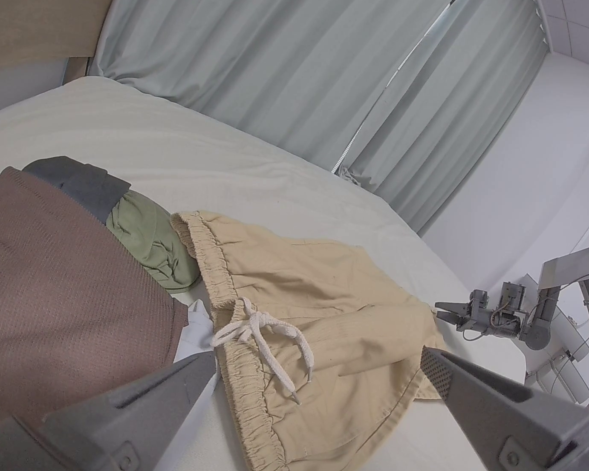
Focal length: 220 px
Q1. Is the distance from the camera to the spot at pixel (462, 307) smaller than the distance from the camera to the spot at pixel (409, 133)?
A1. yes

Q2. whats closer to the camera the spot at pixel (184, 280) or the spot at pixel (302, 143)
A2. spot at pixel (184, 280)

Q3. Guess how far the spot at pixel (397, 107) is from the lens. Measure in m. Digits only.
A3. 1.20

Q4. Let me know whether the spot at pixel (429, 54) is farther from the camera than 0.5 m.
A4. yes

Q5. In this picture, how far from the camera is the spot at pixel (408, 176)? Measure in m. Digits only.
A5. 1.63

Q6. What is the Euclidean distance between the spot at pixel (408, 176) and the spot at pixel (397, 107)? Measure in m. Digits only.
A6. 0.61

